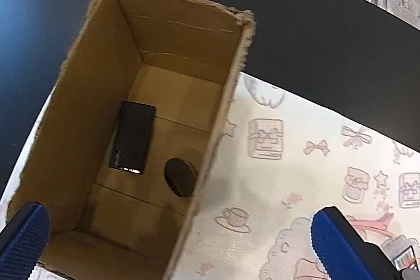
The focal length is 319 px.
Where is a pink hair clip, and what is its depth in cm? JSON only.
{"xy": [374, 220], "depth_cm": 28.0}
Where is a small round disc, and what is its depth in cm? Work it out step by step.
Location: (181, 177)
Edges: (175, 194), (183, 159)
Size in the image = √((183 - 175)² + (194 - 159)²) = 36 px
Actual size ≈ 3.4 cm
Distance = focal length · actual size / size in the image = 319 · 3.4 / 36 = 30.1 cm
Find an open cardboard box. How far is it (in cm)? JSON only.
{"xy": [96, 79], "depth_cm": 23.6}
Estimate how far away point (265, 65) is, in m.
0.330
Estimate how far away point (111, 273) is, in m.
0.192
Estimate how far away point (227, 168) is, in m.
0.302
